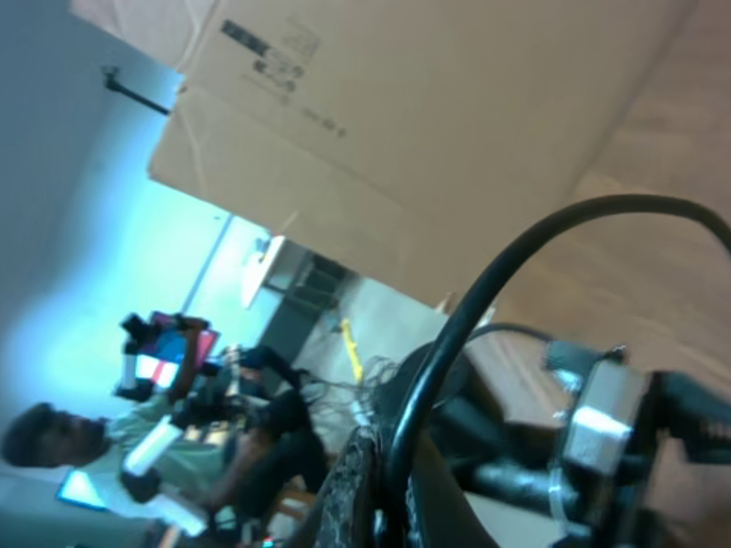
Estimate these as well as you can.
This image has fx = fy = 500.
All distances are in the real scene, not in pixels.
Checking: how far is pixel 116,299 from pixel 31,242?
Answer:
The distance is about 68 centimeters.
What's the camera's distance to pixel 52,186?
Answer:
Approximately 361 centimeters.
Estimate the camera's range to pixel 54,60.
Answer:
Roughly 333 centimeters.
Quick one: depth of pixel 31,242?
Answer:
Roughly 372 centimeters from the viewpoint.
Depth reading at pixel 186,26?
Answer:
67 centimeters.
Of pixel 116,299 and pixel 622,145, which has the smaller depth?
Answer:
The closer one is pixel 622,145.
